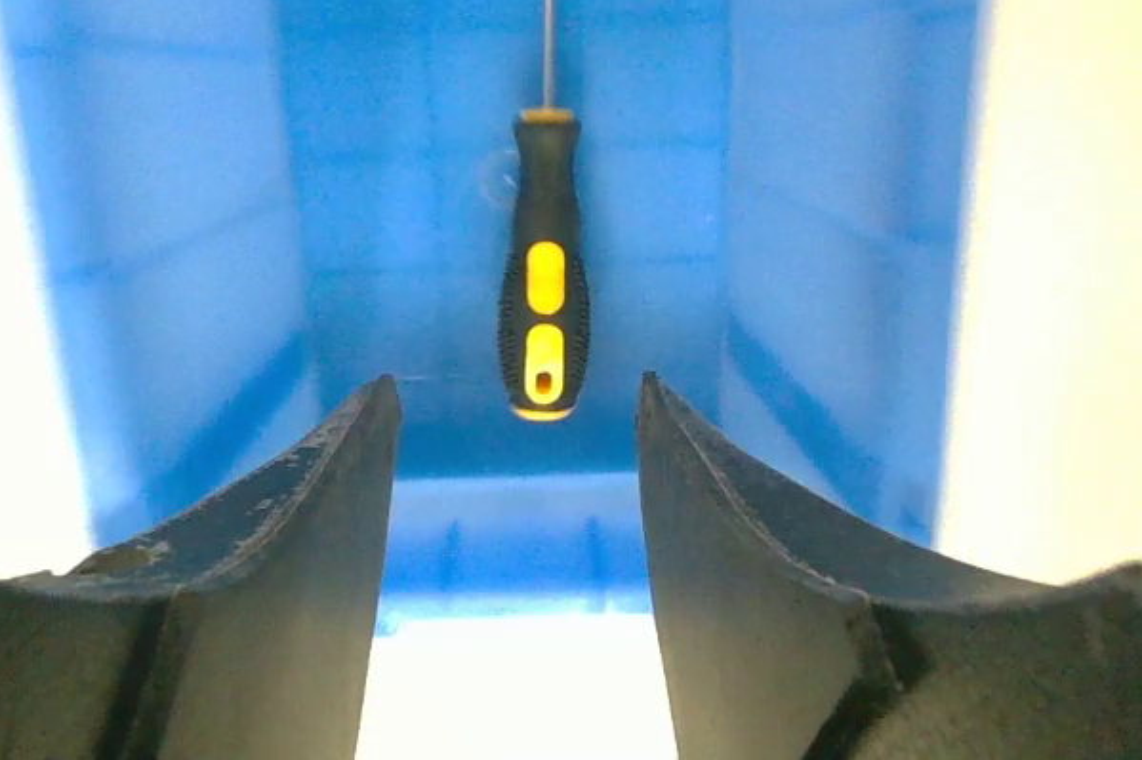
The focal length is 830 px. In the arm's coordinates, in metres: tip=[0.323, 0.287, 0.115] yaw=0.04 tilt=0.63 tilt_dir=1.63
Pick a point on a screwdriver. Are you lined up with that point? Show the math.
Screwdriver: pixel (544, 320)
Where the gripper would land if it went straight down: (521, 306)
Gap right in the picture ≈ 0.006 m
Gap up in the picture ≈ -0.003 m
Picture right, in the arm's axes = (cos(yaw), sin(yaw)) = (cos(0.04), sin(0.04)) = (0.999, 0.040)
Picture up, in the arm's axes = (-sin(yaw), cos(yaw)) = (-0.040, 0.999)
Move = gap right × picture right + gap up × picture up = 0.006 × (0.999, 0.040) + (-0.003) × (-0.040, 0.999) = (0.006, -0.003) m
New position = tip + move = (0.323, 0.287) + (0.006, -0.003) = (0.329, 0.284) m
Distance to move = √(0.006² + (-0.003)²) = 0.007 m
Lined up (within 0.02 m)? 0.007 < 0.02, so yes
